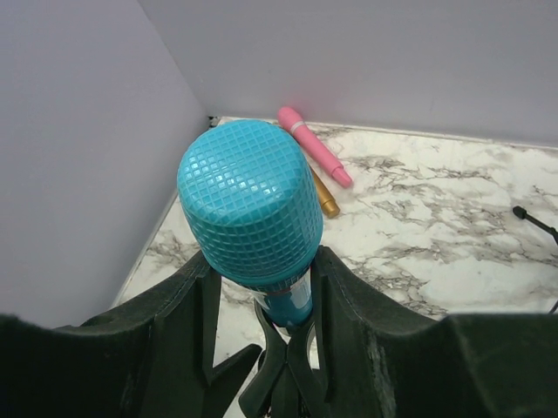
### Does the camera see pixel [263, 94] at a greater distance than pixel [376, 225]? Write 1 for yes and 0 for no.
1

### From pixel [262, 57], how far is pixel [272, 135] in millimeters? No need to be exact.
The actual distance between pixel [262, 57] and pixel [272, 135] is close to 608 mm.

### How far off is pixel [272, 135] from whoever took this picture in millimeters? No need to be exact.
From the viewpoint of this photo, pixel [272, 135] is 98 mm away.

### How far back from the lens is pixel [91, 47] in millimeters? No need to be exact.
The picture puts pixel [91, 47] at a depth of 555 mm.

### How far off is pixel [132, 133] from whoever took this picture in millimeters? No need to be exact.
Pixel [132, 133] has a depth from the camera of 657 mm.

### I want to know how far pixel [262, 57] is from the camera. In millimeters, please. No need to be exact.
The z-distance from the camera to pixel [262, 57] is 644 mm.

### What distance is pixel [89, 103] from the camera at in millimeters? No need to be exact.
Pixel [89, 103] sits 569 mm from the camera.

